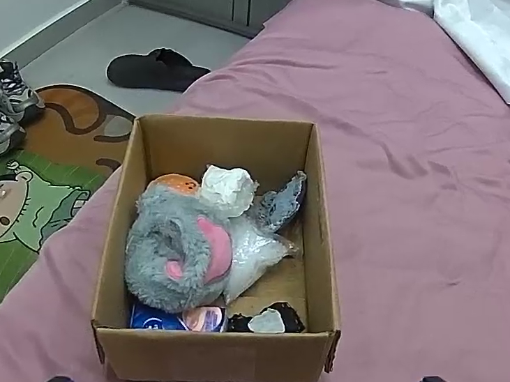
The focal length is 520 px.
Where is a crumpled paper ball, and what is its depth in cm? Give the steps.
Pixel: (228, 190)
Endpoints: (205, 171), (250, 205)
Size in pixels = sqrt((250 - 205)**2 + (205 - 171)**2) = 56 px
True size ~ 4.6 cm
Distance = focal length * true size / size in pixels = 520 * 4.6 / 56 = 42.7 cm
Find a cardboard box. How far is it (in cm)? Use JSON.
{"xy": [216, 354], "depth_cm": 32.5}
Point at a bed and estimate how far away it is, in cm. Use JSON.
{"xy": [499, 239], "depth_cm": 46.6}
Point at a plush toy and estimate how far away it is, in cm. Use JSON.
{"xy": [174, 249], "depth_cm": 37.0}
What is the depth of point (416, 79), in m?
0.620
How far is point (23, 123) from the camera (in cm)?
120.9
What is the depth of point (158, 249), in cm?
37.3
